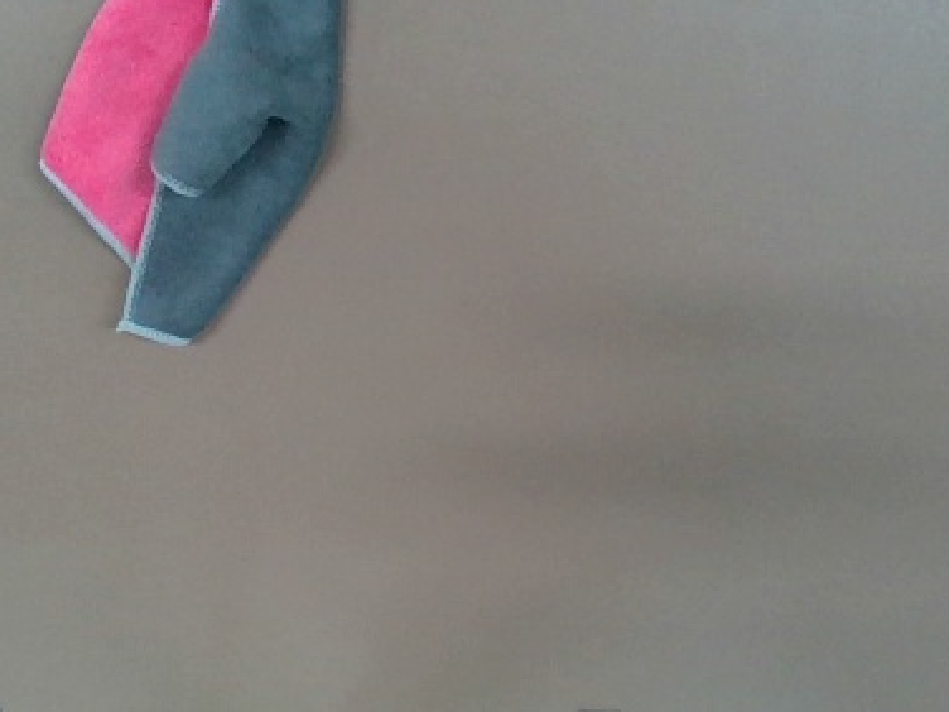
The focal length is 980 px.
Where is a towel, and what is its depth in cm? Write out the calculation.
Location: (193, 117)
Opposite edges: (104, 3), (332, 117)
Size in pixels = sqrt((332 - 104)^2 + (117 - 3)^2) = 255 px
Real size ≈ 13.7 cm
Distance = focal length * real size / size in pixels = 980 * 13.7 / 255 = 52.7 cm
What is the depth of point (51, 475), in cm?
62.5
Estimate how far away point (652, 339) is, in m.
0.604
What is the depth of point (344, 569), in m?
0.651
